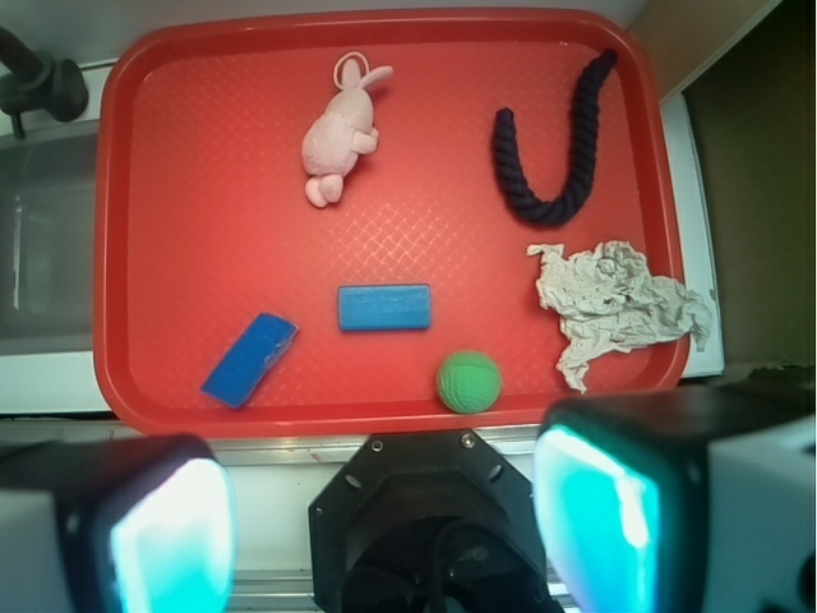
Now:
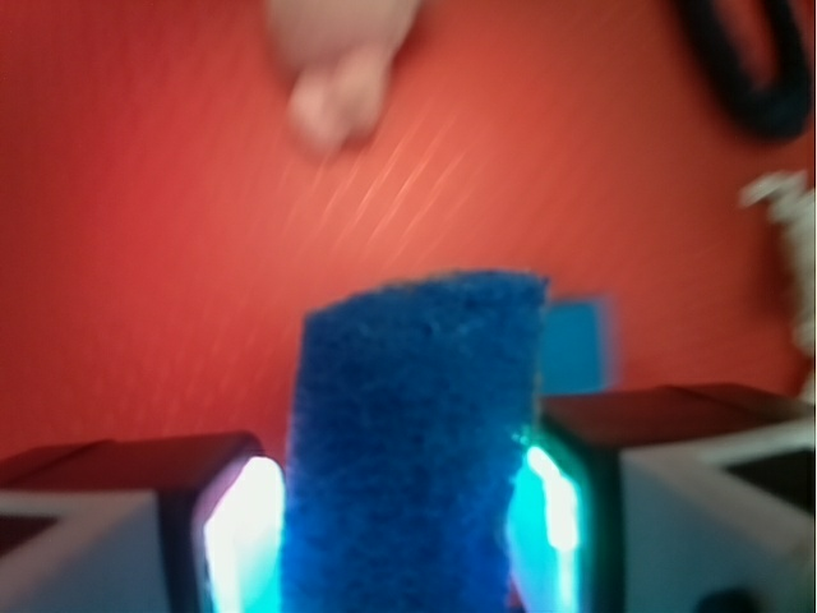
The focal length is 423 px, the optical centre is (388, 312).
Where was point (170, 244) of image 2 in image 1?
[254, 239]
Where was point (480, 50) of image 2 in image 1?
[400, 175]
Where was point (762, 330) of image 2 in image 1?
[537, 321]
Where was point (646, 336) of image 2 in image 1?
[467, 313]
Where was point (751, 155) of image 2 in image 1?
[536, 232]
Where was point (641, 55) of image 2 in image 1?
[478, 181]
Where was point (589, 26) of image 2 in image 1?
[453, 167]
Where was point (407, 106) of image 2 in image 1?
[364, 195]
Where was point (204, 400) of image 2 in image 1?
[255, 309]
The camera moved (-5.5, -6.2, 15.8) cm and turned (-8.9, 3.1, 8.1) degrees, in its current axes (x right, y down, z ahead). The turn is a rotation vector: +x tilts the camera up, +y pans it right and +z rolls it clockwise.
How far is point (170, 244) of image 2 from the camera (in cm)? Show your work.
Match in image 1: (254, 239)
Lens distortion: small
Corrected for the turn = (254, 239) rotated by (8.9, -3.1, -8.1) degrees = (209, 190)
Parallax in y = 190 - 244 = -54 px
Pixels from centre = 190 - 312 = -122 px
Depth = (focal length × move down - pixels from centre × move ahead) / parallax = (423 × (-6.2) - (-122) × 15.8) / (-54) = (-2622.6 - (-1927.6)) / (-54) = -695 / (-54) = 12.9 cm
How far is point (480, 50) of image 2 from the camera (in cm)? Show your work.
Match in image 1: (400, 175)
Lens distortion: too large to triangulate
Depth by eye ≈ 13.2 cm
